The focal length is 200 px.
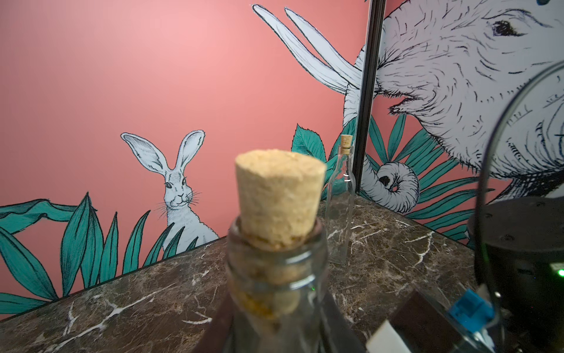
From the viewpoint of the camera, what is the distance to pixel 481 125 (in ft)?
1.63

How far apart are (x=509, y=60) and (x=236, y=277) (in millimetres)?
701

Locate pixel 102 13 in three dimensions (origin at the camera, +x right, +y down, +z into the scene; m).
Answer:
(-0.309, -0.261, 0.349)

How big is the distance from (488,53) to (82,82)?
865mm

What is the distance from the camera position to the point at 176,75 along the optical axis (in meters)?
0.43

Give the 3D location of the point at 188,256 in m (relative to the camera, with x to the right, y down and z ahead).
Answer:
(-0.218, 0.197, 0.486)

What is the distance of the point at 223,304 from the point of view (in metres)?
0.07

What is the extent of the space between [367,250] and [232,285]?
51.8 cm

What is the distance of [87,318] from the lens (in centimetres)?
35.5

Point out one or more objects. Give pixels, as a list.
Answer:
- cork [279,199]

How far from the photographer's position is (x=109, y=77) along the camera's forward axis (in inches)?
14.71

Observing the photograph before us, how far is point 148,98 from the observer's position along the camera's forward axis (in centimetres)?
41.4

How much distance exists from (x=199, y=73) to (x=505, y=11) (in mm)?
688

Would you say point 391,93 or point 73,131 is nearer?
point 73,131

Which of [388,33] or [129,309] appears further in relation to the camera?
[388,33]

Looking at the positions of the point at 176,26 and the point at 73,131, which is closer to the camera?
the point at 73,131

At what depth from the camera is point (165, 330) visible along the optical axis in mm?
336

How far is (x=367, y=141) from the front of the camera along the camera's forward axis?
786mm
